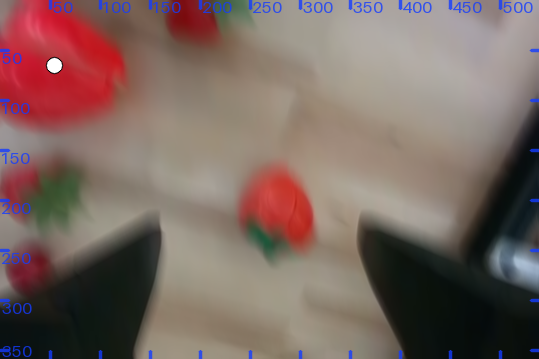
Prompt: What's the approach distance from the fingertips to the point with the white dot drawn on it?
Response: approx. 2.2 inches

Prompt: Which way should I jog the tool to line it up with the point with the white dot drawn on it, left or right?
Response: left

